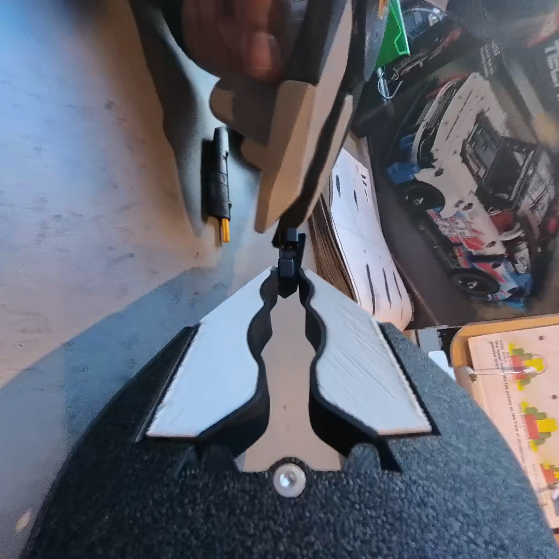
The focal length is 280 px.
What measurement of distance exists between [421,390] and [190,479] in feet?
0.189

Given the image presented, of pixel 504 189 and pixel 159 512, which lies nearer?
pixel 159 512

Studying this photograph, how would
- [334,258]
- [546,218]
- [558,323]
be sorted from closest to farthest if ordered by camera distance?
[334,258]
[546,218]
[558,323]

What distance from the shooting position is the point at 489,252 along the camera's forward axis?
361 millimetres

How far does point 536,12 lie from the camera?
133 millimetres

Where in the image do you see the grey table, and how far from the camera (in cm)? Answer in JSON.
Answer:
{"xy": [45, 218], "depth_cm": 12.2}

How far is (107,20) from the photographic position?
0.170 metres

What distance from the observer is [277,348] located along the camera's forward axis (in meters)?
0.207

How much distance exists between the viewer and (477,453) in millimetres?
56

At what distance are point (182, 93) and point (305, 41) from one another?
11.1 centimetres

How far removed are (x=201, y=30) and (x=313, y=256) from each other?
0.177m

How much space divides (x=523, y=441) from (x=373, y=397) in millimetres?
501

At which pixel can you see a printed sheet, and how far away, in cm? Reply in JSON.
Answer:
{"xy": [538, 418], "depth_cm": 38.3}

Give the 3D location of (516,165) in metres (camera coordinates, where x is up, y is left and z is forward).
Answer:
(0.144, -0.302, 0.358)

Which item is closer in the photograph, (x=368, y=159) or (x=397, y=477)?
(x=397, y=477)

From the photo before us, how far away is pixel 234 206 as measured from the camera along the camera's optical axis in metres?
0.210

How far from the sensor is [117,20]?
0.175 meters

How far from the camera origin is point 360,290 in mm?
266

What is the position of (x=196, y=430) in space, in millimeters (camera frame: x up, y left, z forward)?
(-34, 19, 63)
